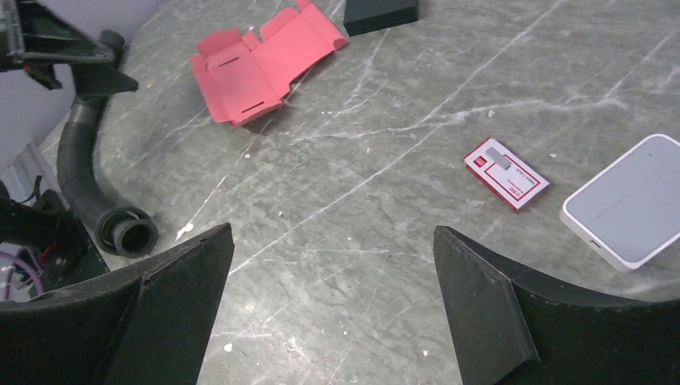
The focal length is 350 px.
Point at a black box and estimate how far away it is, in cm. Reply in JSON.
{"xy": [366, 16], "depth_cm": 46.5}
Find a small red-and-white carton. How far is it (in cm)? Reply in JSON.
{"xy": [499, 168], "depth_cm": 33.3}
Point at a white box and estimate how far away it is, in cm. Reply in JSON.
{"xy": [619, 212], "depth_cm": 27.7}
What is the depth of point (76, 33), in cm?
38.9
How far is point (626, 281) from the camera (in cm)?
27.6
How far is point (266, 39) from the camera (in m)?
0.564
